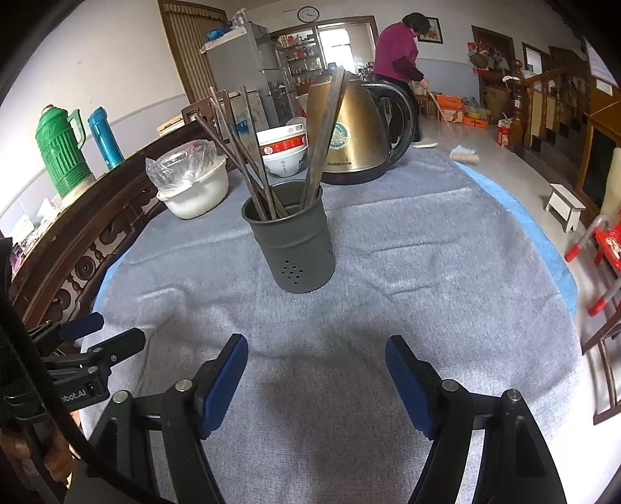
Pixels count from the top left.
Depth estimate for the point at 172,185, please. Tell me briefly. Measured from the camera, the point at 172,185 is 404 millimeters away.
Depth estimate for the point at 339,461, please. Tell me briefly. Measured from the camera, the point at 339,461 is 140 millimeters away.
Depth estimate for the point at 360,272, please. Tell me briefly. Measured from the camera, the point at 360,272 is 269 millimeters away.
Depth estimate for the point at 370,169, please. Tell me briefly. Measured from the camera, the point at 370,169 is 399 millimeters away.
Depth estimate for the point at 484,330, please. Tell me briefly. Measured from the camera, the point at 484,330 is 184 millimeters away.
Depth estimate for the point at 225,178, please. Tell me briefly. Measured from the camera, the point at 225,178 is 488 millimeters away.
